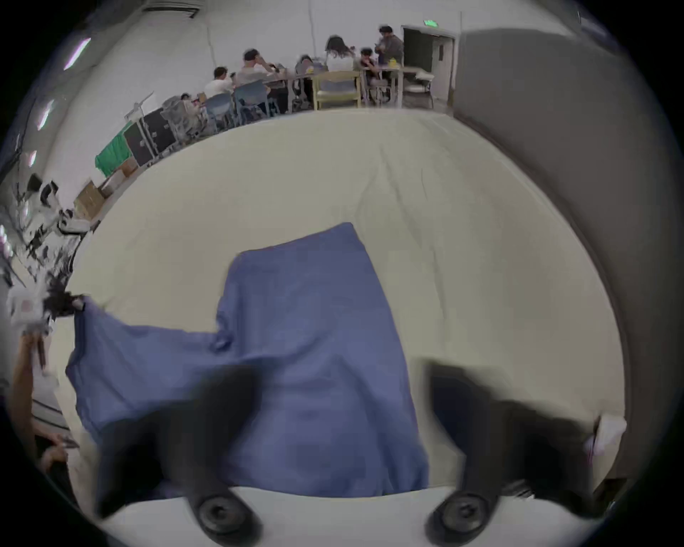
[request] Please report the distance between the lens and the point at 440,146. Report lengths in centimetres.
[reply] The camera is 43.9 cm from the point at 440,146.
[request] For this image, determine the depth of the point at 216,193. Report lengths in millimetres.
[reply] It's roughly 392 mm from the lens.
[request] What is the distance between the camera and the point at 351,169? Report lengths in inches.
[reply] Looks like 14.8 in.
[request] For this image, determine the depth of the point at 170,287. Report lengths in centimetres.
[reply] Around 25.3 cm.
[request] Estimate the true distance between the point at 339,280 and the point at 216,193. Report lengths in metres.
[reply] ~0.385 m
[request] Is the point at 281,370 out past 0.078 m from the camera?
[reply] yes
